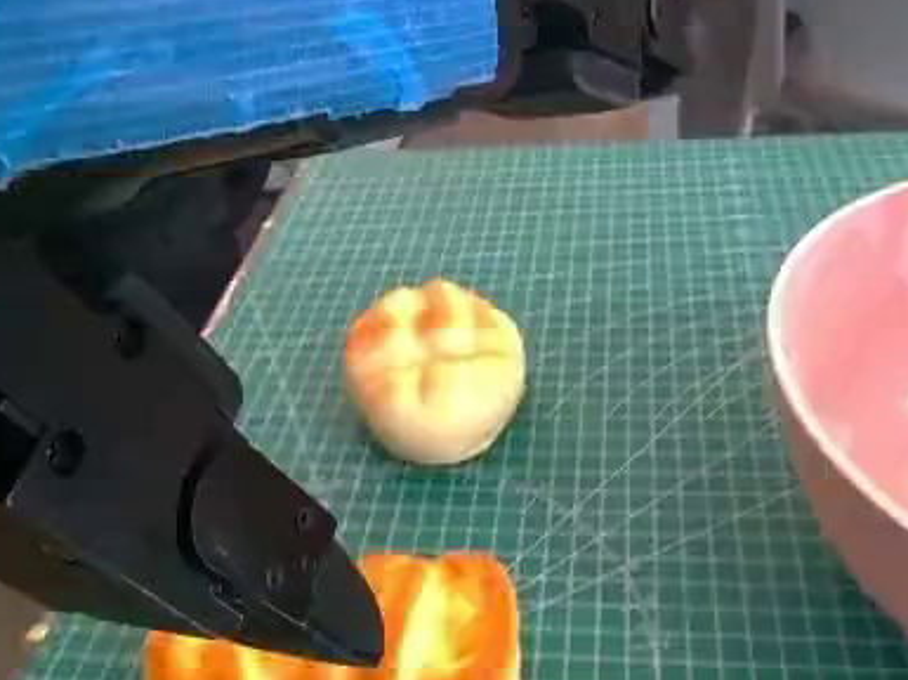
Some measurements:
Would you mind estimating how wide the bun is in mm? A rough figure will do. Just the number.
73
